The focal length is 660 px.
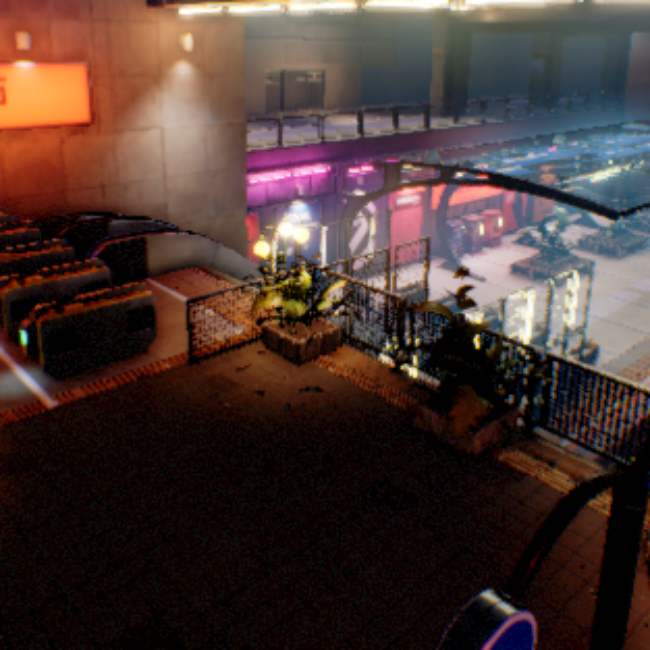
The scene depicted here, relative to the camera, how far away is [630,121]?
47.6 meters

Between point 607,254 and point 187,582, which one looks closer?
point 187,582

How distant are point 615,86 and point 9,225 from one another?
218ft

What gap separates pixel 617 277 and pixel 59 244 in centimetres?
2930

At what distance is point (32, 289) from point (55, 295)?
443 millimetres

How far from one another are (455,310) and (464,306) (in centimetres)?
1998

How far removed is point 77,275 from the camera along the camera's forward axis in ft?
41.2

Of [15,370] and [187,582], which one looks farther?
[15,370]

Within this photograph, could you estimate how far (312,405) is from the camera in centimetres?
1046

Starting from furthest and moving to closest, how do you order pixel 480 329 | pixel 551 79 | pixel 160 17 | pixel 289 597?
pixel 551 79 > pixel 160 17 > pixel 480 329 > pixel 289 597

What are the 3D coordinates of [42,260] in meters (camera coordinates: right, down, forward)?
(-5.82, -1.41, 13.75)

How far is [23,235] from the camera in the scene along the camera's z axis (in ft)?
49.9

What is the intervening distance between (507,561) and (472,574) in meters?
0.45

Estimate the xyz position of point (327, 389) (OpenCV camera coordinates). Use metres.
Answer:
(0.04, 0.95, 10.92)

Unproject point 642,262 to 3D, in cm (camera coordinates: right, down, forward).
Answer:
(1779, -368, 3676)

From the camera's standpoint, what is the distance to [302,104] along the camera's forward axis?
55.9 m

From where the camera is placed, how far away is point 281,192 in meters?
28.3

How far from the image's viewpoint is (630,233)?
39.0 meters

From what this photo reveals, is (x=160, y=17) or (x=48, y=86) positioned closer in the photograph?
(x=48, y=86)

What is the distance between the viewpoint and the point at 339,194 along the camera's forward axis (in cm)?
2947

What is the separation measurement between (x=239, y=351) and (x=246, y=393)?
1.48 meters

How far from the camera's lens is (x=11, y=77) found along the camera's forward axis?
1583cm

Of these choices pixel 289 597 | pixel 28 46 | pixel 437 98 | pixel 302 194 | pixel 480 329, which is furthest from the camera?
pixel 437 98
